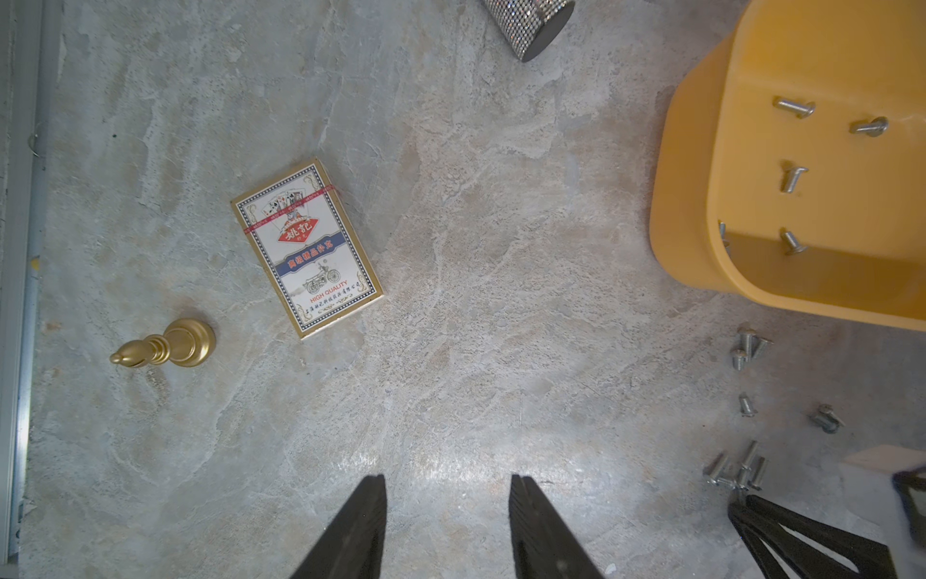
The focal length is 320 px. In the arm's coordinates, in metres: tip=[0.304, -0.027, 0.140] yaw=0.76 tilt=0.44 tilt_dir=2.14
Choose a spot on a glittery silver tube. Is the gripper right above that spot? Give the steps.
Glittery silver tube: pixel (532, 20)
Going straight down, the gripper lands at: (437, 372)
Gap right in the image ≈ 0.053 m
Gap up in the image ≈ 0.194 m
Image right, in the arm's axes = (cos(yaw), sin(yaw)) = (cos(0.76), sin(0.76)) = (0.725, 0.689)
Image up, in the arm's axes = (-sin(yaw), cos(yaw)) = (-0.689, 0.725)
Move = gap right × image right + gap up × image up = 0.053 × (0.725, 0.689) + 0.194 × (-0.689, 0.725) = (-0.095, 0.177) m
Target = tip + move = (0.304, -0.027) + (-0.095, 0.177) = (0.209, 0.150) m
Length of the move = √((-0.095)² + 0.177²) = 0.201 m
Lined up (within 0.02 m)? 0.201 ≥ 0.02, so no
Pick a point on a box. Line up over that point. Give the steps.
Box: pixel (297, 227)
Going straight down, the gripper lands at: (437, 372)
Gap right in the image ≈ -0.084 m
Gap up in the image ≈ 0.088 m
Image right, in the arm's axes = (cos(yaw), sin(yaw)) = (cos(0.76), sin(0.76)) = (0.725, 0.689)
Image up, in the arm's axes = (-sin(yaw), cos(yaw)) = (-0.689, 0.725)
Move = gap right × image right + gap up × image up = -0.084 × (0.725, 0.689) + 0.088 × (-0.689, 0.725) = (-0.122, 0.006) m
Target = tip + move = (0.304, -0.027) + (-0.122, 0.006) = (0.182, -0.021) m
Length of the move = √((-0.122)² + 0.006²) = 0.122 m
Lined up before moving (within 0.02 m)? 0.122 ≥ 0.02, so no
